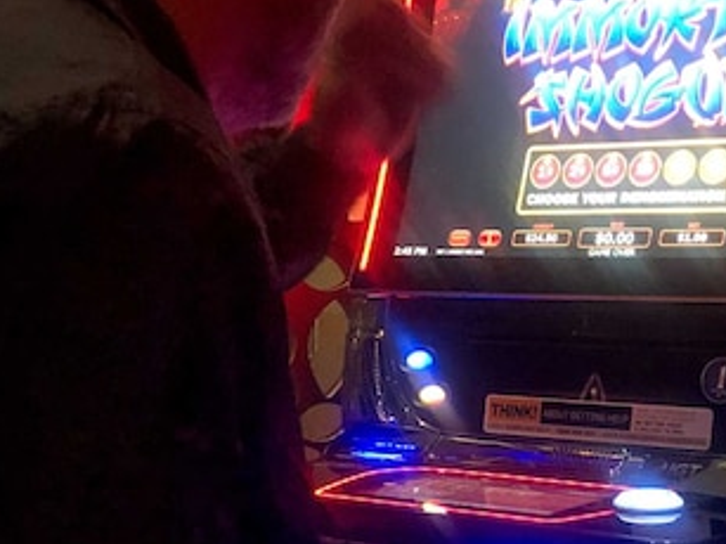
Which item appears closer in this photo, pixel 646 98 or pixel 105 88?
pixel 105 88

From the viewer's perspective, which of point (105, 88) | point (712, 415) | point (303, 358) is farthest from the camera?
point (303, 358)

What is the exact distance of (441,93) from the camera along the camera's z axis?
1.55 meters

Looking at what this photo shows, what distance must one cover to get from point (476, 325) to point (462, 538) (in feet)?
1.07

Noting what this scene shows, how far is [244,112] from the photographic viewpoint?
1209mm

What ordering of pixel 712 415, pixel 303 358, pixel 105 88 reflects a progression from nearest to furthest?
pixel 105 88 < pixel 712 415 < pixel 303 358

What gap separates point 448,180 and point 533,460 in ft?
1.14

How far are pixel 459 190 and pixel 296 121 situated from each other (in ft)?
0.75

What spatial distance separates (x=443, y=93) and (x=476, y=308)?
10.9 inches

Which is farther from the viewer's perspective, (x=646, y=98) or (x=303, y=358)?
(x=303, y=358)

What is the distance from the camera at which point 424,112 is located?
5.12 ft

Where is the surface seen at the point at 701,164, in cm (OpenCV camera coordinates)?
(34, -11, 133)

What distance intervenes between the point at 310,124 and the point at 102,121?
0.75 meters

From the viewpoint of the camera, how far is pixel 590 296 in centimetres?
133

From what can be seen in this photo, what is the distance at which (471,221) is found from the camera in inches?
58.0

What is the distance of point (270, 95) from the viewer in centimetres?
120

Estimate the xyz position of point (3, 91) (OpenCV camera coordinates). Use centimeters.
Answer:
(-21, -10, 80)

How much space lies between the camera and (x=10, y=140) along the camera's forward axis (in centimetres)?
77

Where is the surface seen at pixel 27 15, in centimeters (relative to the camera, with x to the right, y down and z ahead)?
(-21, -16, 89)

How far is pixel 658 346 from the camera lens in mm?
1282

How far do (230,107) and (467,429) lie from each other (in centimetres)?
45

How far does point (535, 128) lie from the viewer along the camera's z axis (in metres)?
1.48

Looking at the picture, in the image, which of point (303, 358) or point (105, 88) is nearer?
point (105, 88)
